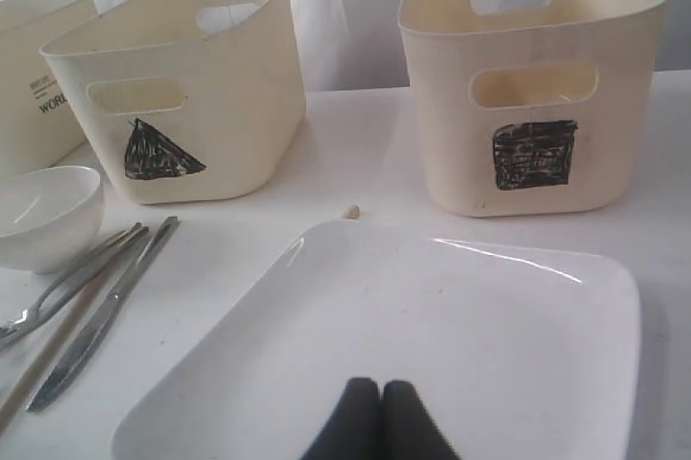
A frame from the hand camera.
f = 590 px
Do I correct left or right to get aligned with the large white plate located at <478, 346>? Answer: It's right for the large white plate located at <478, 346>.
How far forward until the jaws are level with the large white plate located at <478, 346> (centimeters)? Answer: Something like 19.8 cm.
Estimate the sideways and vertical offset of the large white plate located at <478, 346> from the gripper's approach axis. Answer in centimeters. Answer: Aligning the claw with the large white plate located at <478, 346> in gripper coordinates takes 6.0 cm right and 9.3 cm down.
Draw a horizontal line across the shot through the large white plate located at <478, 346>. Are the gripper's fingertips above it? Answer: No.
